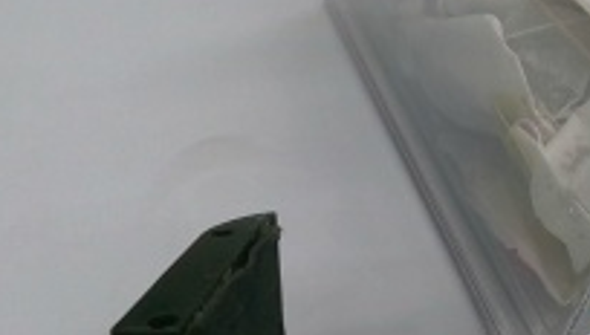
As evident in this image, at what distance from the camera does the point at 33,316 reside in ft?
0.48

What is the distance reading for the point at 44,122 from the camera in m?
0.19

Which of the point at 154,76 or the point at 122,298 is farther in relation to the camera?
the point at 154,76

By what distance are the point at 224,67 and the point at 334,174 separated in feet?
0.19

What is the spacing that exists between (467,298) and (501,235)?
2.0 centimetres

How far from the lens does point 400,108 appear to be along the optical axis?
188 mm

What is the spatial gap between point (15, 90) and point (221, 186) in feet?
0.24

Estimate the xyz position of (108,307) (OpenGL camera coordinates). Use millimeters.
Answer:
(-40, -31, -146)

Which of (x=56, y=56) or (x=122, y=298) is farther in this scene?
(x=56, y=56)

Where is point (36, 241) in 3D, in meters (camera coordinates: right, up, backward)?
(-0.060, -0.018, -0.161)

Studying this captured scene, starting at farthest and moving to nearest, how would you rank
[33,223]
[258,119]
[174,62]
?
[174,62] → [258,119] → [33,223]

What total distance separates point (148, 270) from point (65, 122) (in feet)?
0.20

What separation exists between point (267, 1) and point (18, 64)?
0.08 meters

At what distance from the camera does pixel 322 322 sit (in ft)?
0.46

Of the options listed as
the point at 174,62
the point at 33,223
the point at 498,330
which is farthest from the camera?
the point at 174,62

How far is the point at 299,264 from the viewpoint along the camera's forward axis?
0.15 metres

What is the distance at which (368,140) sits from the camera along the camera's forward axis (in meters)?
0.18

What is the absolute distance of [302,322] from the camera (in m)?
0.14

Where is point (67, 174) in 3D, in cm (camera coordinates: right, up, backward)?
(-5.7, -0.2, -17.7)

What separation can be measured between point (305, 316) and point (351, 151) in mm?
56

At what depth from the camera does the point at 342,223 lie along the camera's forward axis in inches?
6.31

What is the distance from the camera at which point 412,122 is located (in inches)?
7.21

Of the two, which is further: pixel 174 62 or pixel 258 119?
pixel 174 62
